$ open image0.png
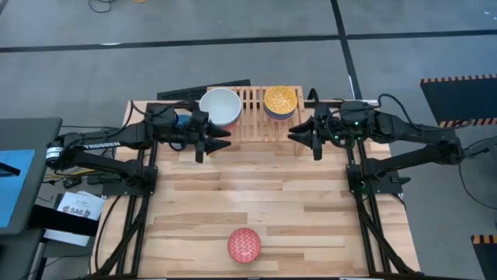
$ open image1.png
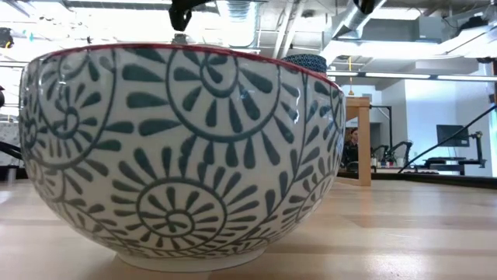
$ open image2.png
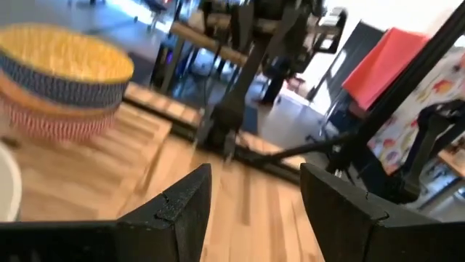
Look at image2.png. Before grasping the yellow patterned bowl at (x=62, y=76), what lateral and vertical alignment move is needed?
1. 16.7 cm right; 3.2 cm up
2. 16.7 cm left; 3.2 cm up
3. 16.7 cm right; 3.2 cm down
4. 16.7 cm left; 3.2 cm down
2. 16.7 cm left; 3.2 cm up
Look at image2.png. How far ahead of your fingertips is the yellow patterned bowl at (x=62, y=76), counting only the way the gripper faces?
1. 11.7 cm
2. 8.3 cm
1. 11.7 cm
